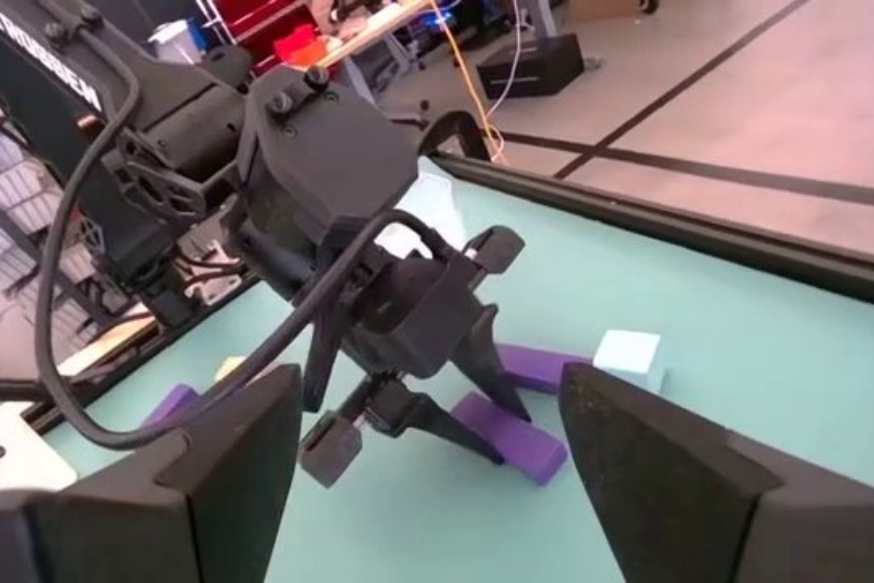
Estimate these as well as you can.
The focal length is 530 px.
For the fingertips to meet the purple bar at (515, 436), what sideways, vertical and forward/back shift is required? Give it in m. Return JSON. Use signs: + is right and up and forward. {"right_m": 0.071, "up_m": -0.132, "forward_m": 0.165}
